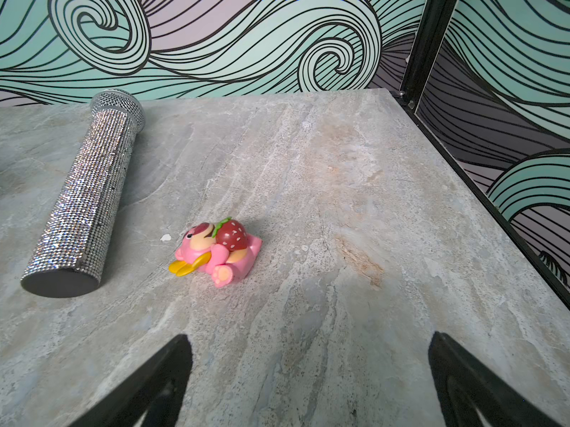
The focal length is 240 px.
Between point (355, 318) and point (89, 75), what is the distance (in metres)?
0.48

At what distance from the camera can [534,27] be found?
0.802 ft

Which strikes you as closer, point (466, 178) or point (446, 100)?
point (466, 178)

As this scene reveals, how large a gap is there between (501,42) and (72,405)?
516 mm

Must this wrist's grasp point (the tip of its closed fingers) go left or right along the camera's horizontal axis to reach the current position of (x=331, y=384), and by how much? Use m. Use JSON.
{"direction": "right", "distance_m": 0.022}

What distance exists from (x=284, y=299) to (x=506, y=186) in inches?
13.24

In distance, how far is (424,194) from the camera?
256 millimetres

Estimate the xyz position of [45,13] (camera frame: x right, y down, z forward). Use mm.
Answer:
(-309, -242, 332)

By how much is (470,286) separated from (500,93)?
26.1 centimetres

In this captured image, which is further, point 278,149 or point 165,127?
point 165,127

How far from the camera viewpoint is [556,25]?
0.23 metres

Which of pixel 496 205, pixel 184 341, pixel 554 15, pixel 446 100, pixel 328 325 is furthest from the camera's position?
pixel 446 100

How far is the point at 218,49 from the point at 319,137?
21.0 cm

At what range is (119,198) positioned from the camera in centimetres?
24.9

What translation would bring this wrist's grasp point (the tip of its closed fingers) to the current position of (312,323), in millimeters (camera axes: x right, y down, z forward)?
(13, 24, 77)

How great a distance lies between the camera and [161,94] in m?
0.41

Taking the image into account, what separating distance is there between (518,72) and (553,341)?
11.07 inches

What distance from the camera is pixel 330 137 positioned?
322 millimetres

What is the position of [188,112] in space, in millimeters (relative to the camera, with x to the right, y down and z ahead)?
(-143, -140, 369)

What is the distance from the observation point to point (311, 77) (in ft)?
1.36

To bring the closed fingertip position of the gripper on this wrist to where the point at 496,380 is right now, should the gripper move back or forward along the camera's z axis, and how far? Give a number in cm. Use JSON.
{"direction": "back", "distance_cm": 3.0}

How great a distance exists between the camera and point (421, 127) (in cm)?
39.5

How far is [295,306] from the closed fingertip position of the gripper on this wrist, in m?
0.09

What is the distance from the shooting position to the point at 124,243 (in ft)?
0.70

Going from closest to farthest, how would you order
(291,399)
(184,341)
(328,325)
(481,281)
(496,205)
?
1. (184,341)
2. (291,399)
3. (328,325)
4. (481,281)
5. (496,205)

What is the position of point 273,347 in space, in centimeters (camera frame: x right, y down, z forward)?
(-0.7, 8.3, 16.2)

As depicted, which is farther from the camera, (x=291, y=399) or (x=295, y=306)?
(x=295, y=306)
